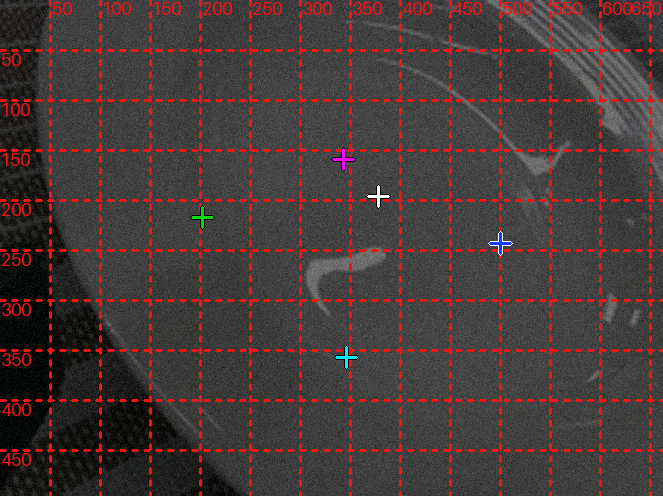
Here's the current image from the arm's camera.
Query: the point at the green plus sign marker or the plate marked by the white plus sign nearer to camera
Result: point at the green plus sign marker
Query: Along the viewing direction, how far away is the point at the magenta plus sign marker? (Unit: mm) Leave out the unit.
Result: 189
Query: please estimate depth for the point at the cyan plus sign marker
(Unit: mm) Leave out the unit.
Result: 156
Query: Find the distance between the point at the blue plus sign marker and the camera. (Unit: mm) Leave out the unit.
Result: 205
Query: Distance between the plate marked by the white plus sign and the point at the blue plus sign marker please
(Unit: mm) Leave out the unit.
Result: 45
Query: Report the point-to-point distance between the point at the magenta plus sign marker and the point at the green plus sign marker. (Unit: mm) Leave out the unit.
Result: 66
